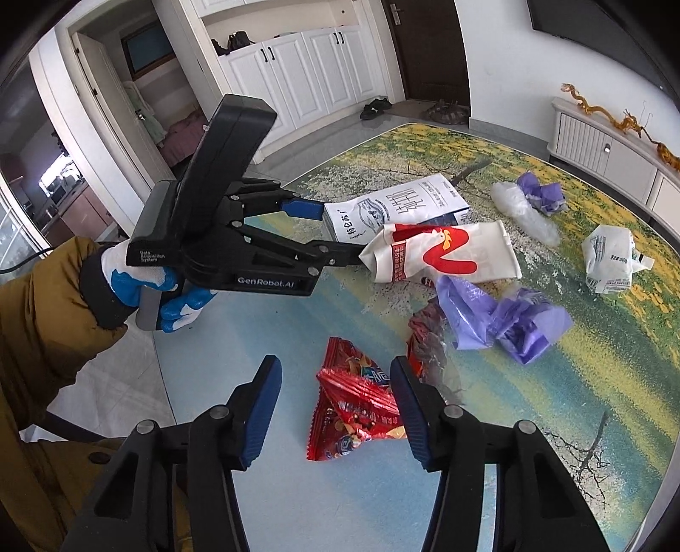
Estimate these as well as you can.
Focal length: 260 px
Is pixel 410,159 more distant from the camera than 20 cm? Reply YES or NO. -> YES
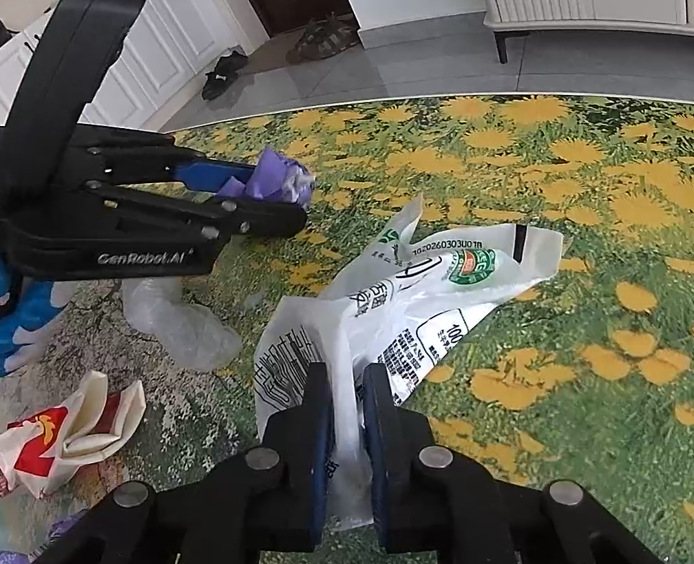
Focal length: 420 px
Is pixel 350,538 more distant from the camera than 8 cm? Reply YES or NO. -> YES
